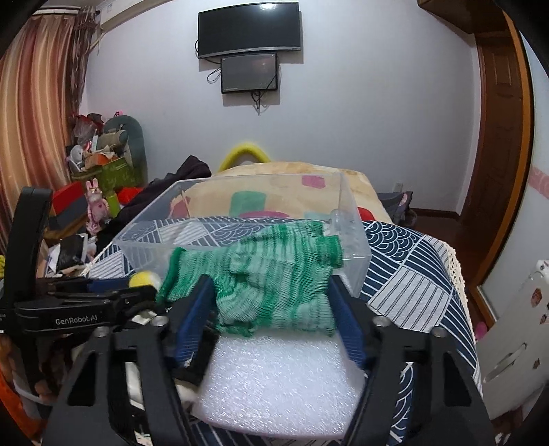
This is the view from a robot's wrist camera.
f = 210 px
Input: Estimate the distance from the camera to the white foam block near x=281, y=381. In centimetres, please. Roughly is fine. Just the number.
Output: 8
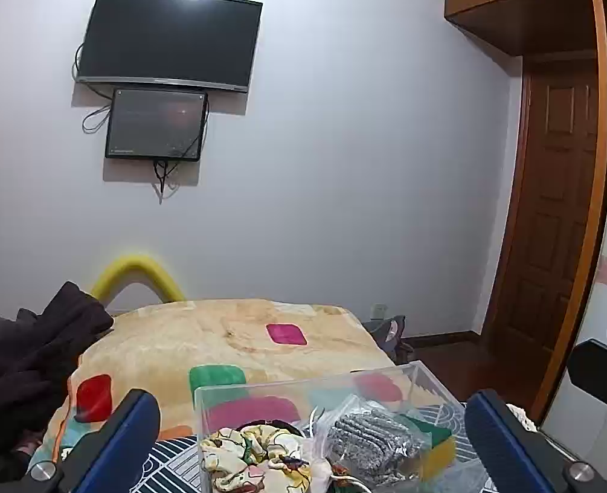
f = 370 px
Input: Estimate the distance from the camera to the plastic box near x=313, y=399. In centimetres, please. Roughly is fine. Just the number.
Output: 37
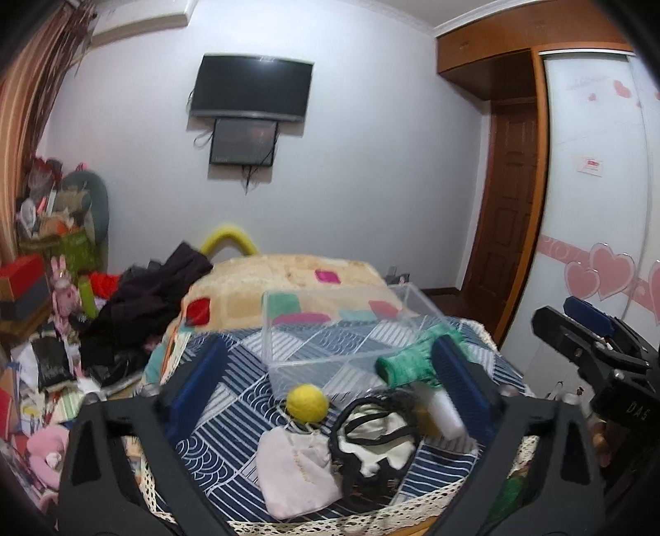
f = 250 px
Input: Estimate the distance from the camera to the yellow ball near x=307, y=403. In centimetres, please. Roughly is fine. Just the number.
Output: 24
